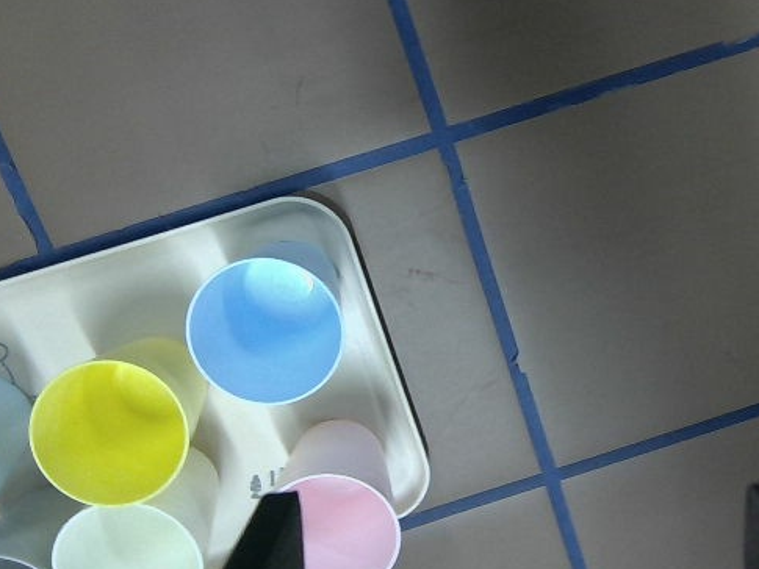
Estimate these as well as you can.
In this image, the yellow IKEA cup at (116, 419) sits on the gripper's left.
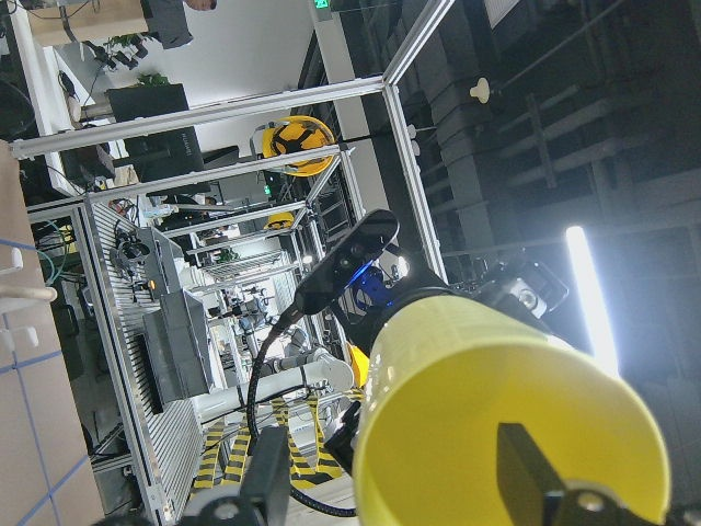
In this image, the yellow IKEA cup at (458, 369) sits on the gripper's right.
